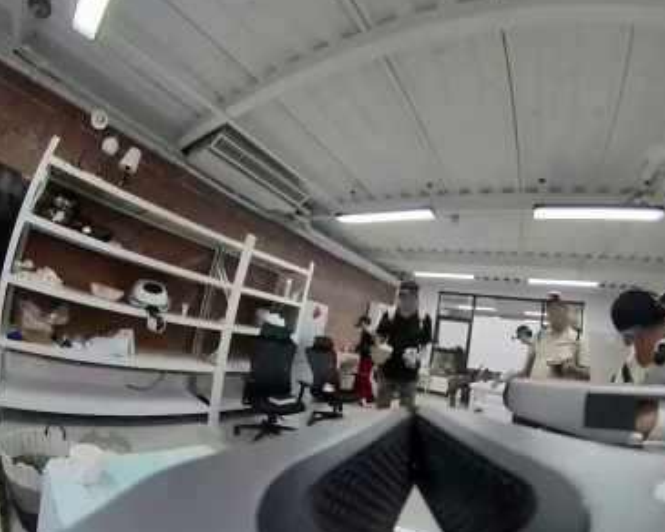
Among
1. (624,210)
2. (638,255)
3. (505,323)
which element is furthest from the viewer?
(505,323)

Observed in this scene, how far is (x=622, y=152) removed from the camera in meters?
1.267

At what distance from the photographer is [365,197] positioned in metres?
3.420

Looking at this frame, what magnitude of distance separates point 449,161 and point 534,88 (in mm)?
1046

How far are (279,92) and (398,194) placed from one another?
5.856 ft

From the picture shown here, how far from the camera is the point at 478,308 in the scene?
5090 mm

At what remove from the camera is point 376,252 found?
17.358ft

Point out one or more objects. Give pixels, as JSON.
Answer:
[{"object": "table", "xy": [119, 480]}]

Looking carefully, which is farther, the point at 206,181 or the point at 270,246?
the point at 270,246

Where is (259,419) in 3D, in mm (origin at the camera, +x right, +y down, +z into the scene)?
(-892, 1720, 2935)

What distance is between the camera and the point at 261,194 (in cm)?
327.6

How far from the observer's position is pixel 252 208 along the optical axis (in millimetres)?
3604

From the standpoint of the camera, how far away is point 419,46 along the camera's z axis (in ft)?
4.341

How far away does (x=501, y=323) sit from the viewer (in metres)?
4.756

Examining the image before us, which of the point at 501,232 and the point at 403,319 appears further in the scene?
the point at 501,232

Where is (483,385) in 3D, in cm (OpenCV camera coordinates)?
(187.9, 156.1, 296.7)

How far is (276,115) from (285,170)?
78.0cm

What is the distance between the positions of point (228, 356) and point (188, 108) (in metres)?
2.702
